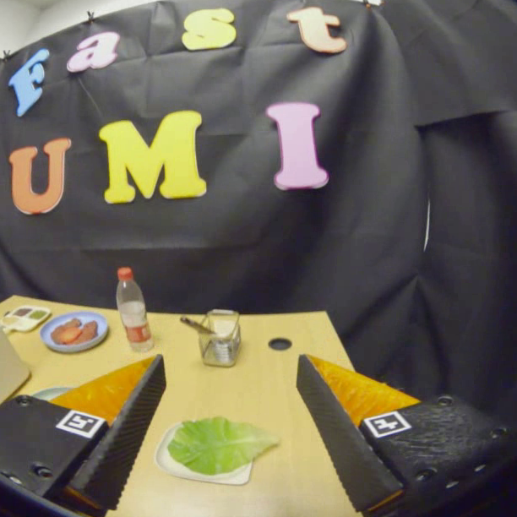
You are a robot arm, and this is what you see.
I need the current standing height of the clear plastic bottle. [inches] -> 8.6 in
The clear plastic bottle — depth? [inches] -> 21.4 in
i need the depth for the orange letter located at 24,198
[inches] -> 32.5 in
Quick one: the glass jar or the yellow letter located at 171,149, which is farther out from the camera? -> the yellow letter
